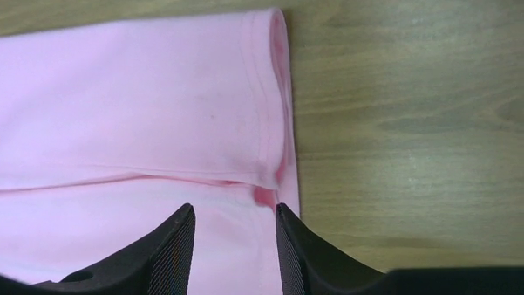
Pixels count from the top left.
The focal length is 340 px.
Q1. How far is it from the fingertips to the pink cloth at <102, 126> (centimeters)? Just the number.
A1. 14.2

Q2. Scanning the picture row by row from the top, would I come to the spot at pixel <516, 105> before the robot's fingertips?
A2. yes

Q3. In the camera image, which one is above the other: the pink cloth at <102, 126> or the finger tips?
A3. the pink cloth at <102, 126>

